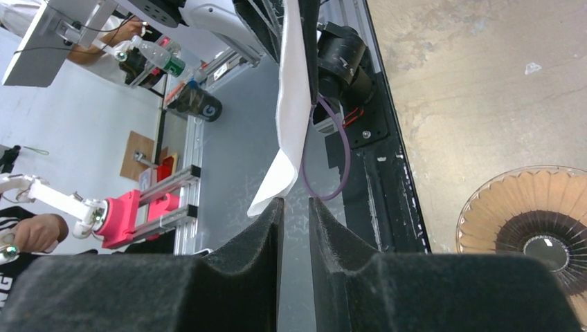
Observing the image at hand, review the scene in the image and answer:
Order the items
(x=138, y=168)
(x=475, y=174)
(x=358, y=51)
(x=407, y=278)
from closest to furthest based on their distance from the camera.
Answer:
1. (x=407, y=278)
2. (x=475, y=174)
3. (x=358, y=51)
4. (x=138, y=168)

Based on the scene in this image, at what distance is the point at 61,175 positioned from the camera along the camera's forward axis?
6.749ft

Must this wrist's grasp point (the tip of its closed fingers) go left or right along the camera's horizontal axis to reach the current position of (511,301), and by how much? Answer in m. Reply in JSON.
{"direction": "right", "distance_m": 0.023}

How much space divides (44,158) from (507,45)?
2567 millimetres

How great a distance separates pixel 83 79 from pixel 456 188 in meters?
2.914

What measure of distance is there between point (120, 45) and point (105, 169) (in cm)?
130.5

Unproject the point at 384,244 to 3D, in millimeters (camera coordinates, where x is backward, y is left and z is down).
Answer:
(-426, -121, 104)

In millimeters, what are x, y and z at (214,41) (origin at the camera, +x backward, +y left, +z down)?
(-950, 269, -410)

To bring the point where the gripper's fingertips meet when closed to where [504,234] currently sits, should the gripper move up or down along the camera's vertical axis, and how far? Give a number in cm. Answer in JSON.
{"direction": "down", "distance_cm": 3.5}

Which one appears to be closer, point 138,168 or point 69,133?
point 69,133

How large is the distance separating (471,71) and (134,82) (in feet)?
4.870

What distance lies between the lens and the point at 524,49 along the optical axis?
1.298 feet

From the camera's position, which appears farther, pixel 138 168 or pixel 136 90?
pixel 136 90

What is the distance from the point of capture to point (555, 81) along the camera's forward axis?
362 mm

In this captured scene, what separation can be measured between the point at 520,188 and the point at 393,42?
39.2 centimetres

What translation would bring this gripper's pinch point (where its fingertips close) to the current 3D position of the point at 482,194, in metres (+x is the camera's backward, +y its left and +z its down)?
(-0.097, -0.154, 0.004)

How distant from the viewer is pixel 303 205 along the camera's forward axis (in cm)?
53.6

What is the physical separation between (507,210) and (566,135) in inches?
7.54

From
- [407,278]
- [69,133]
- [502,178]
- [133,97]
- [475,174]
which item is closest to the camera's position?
[407,278]

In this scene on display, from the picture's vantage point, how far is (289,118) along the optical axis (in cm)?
14.5

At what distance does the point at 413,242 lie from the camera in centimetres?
40.4

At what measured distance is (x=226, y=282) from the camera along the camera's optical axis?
4.4 centimetres

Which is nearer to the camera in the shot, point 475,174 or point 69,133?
point 475,174

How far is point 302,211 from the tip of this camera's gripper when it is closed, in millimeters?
389

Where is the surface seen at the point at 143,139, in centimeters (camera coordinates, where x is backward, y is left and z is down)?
(-271.0, 140.9, -28.6)

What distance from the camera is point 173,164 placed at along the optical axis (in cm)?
256.4

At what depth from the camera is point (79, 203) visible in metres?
0.811
